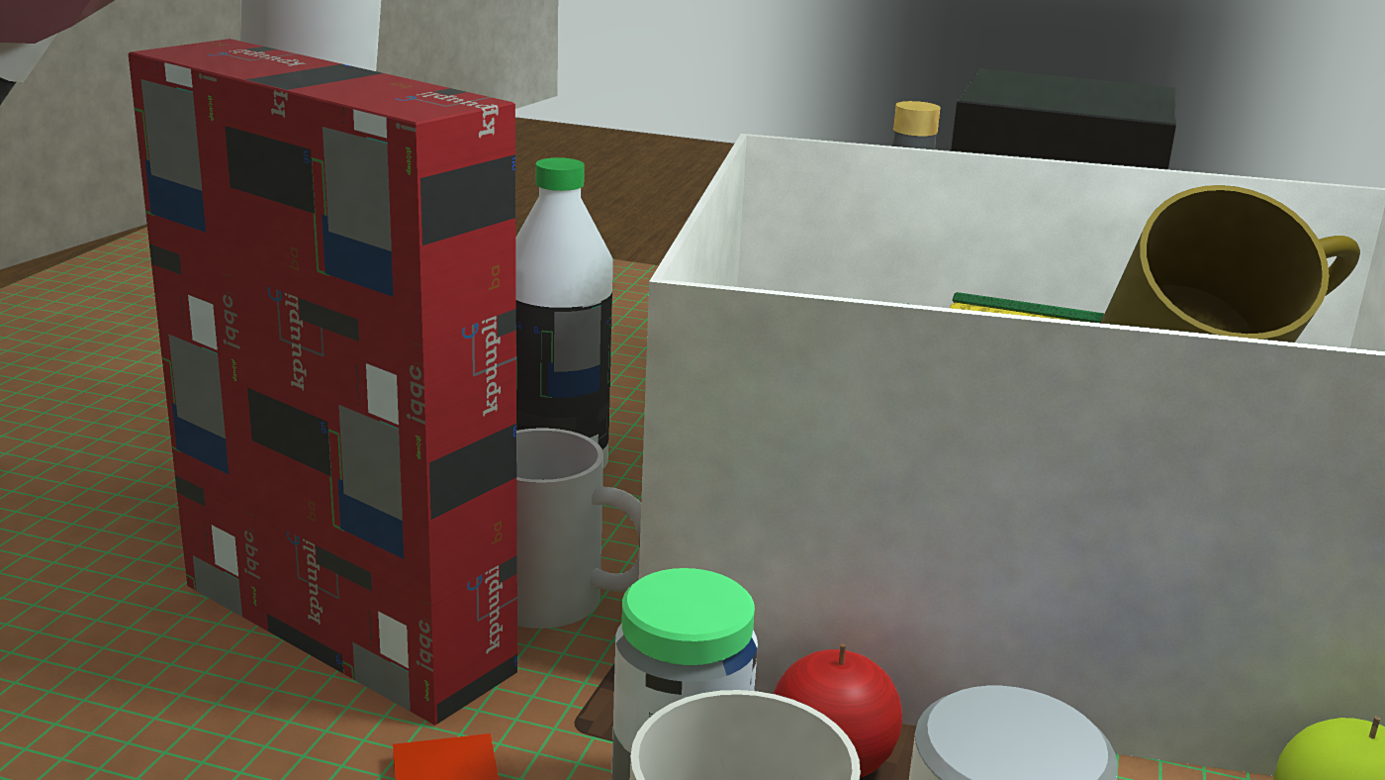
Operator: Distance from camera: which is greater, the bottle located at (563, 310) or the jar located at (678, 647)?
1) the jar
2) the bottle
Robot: 2)
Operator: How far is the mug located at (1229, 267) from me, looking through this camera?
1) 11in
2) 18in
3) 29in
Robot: 3)
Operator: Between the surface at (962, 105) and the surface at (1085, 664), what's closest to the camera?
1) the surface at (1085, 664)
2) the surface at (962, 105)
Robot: 1)
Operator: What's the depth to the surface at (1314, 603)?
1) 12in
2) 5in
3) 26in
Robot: 3)
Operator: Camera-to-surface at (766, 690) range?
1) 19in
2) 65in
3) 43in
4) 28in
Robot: 4)
